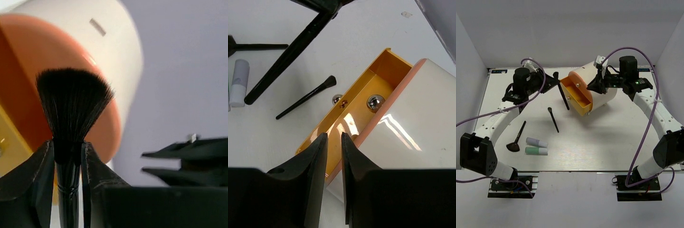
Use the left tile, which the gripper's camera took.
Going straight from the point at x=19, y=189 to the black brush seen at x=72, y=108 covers 6.9 centimetres.
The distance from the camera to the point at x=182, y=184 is 27.1 centimetres.
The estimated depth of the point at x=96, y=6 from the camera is 29.3 centimetres.
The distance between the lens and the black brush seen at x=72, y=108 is 13.4 centimetres.
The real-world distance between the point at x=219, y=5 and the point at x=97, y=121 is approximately 62.0 centimetres.
